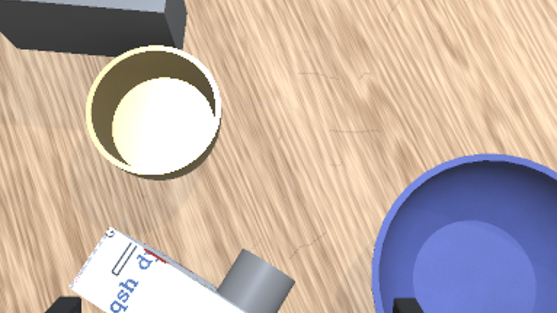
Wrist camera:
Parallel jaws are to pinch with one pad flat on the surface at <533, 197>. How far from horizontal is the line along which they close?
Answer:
approx. 31 deg
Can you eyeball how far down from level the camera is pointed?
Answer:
approx. 78 deg
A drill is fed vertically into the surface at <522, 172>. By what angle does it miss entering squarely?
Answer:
approx. 76 deg
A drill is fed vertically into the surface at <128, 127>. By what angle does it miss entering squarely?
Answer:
approx. 0 deg
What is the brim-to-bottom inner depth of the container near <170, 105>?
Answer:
approx. 29 millimeters
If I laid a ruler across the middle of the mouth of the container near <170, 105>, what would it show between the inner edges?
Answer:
approx. 54 millimeters
